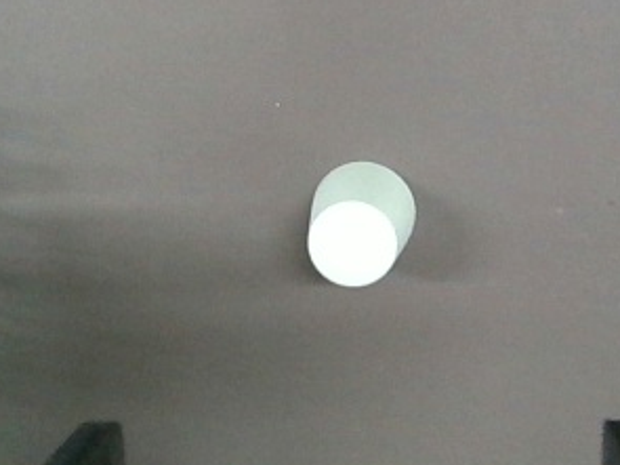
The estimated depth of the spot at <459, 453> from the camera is 639 mm.
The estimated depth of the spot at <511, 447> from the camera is 631 mm.
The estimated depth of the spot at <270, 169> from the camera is 599 mm.
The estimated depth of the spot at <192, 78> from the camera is 589 mm.
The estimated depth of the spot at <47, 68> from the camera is 604 mm.
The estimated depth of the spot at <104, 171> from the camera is 619 mm.
